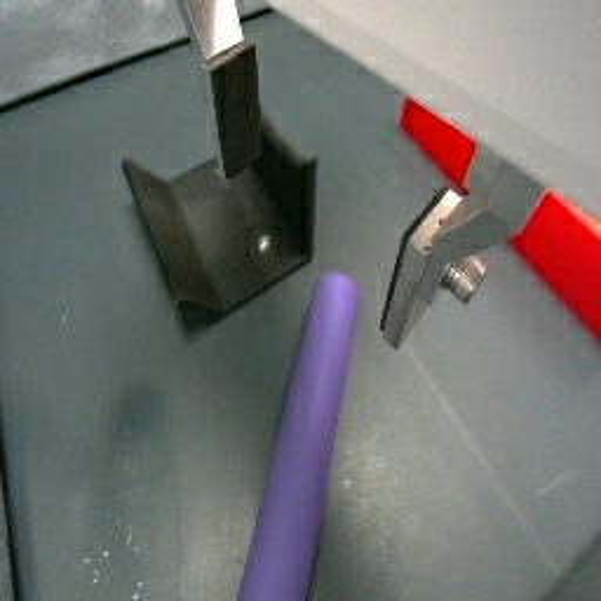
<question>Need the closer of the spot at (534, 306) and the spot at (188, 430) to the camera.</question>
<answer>the spot at (188, 430)</answer>
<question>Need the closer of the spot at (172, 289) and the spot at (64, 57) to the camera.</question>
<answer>the spot at (172, 289)</answer>
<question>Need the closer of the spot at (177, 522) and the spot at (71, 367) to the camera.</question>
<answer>the spot at (177, 522)</answer>
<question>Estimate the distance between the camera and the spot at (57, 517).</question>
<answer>20.9 cm</answer>
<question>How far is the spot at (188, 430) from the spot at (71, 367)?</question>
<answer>9.3 cm</answer>
